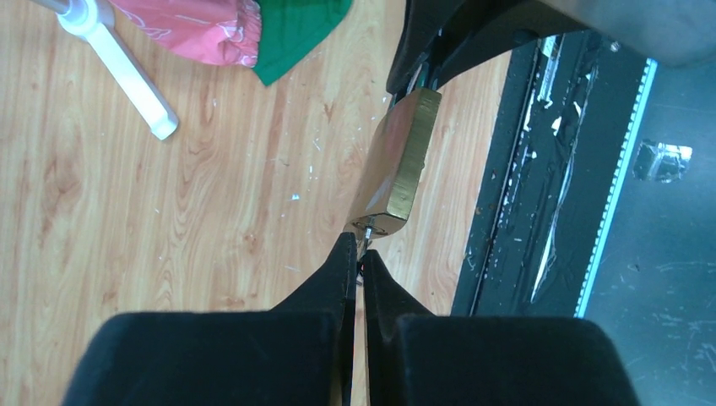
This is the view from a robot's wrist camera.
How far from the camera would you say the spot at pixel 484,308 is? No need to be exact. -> The camera is separated from the spot at pixel 484,308 by 0.46 m.
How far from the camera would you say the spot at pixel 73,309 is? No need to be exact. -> The camera is separated from the spot at pixel 73,309 by 0.51 m.
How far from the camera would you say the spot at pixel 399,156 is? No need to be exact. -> The camera is separated from the spot at pixel 399,156 by 0.13 m.
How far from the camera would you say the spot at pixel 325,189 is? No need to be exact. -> The camera is separated from the spot at pixel 325,189 by 0.46 m.
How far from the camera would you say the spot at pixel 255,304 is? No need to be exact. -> The camera is separated from the spot at pixel 255,304 by 0.49 m.
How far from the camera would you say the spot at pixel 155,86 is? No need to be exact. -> The camera is separated from the spot at pixel 155,86 by 0.47 m.
